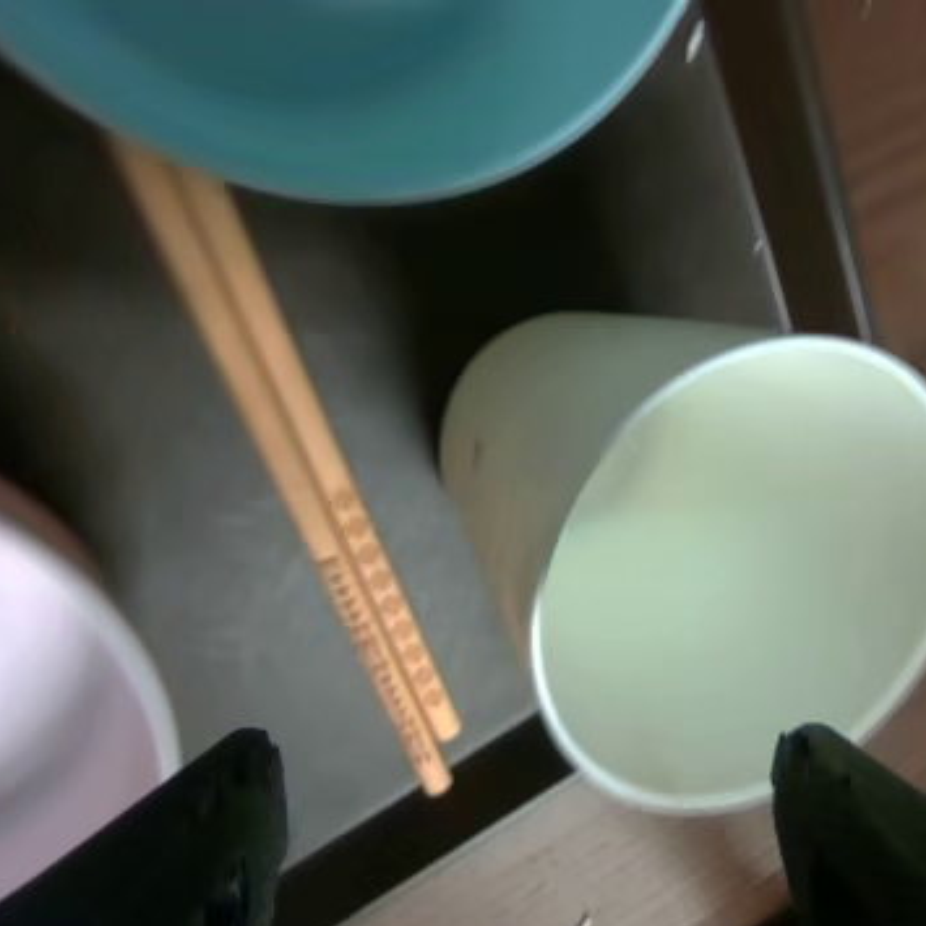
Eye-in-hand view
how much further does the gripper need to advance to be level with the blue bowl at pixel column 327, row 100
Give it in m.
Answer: 0.086
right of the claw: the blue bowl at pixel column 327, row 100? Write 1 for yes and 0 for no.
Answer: 0
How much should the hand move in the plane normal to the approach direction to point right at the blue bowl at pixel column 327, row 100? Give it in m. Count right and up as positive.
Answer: (-0.033, 0.066)
